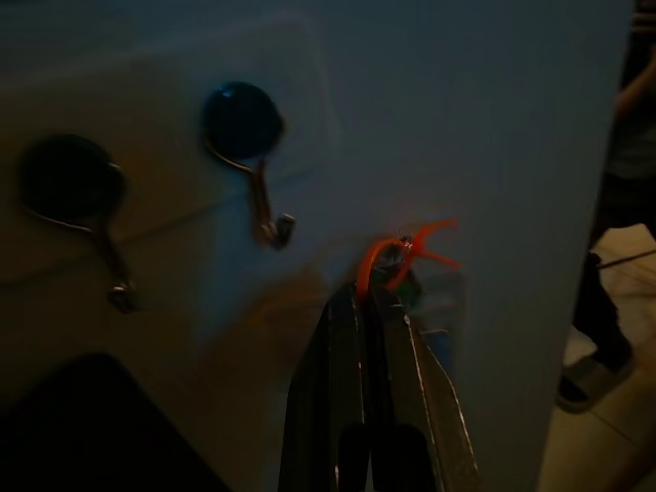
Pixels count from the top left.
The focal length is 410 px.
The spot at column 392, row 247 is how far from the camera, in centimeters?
Its depth is about 13.8 centimeters.
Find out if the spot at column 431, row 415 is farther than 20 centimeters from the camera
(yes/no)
no
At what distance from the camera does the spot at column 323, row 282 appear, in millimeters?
128 millimeters from the camera.
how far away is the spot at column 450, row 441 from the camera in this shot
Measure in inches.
2.6 inches from the camera.
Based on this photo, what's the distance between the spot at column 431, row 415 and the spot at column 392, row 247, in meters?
Looks like 0.074 meters.
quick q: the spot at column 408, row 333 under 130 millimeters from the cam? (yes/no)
yes
